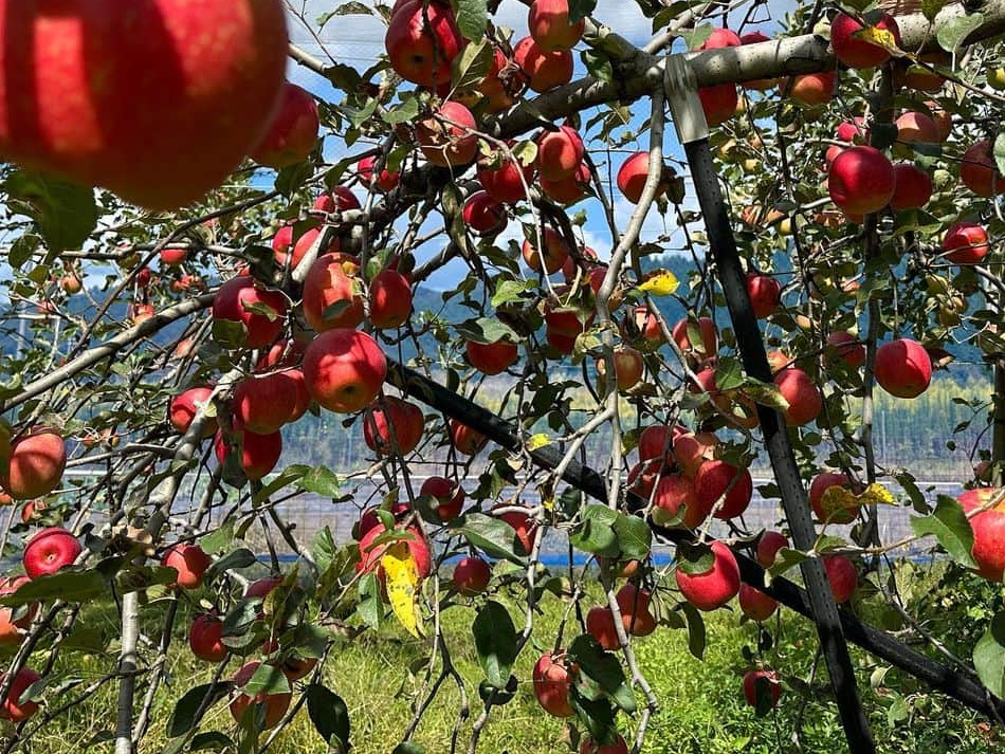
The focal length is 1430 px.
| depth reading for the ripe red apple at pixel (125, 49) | 39.9 cm |
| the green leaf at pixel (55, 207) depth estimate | 66.0 cm |
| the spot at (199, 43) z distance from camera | 40.3 cm |
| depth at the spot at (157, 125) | 40.9 cm |
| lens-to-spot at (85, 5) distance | 39.6 cm |
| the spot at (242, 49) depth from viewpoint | 41.1 cm |
